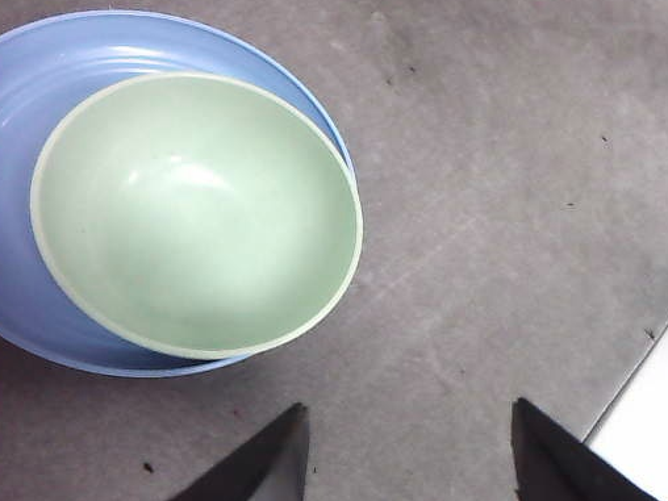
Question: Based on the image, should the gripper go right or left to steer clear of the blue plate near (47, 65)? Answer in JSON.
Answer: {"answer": "right"}

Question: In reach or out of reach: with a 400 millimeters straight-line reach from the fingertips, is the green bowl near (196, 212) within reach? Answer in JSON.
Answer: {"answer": true}

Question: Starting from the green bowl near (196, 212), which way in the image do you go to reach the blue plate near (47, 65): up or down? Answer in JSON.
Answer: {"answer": "up"}

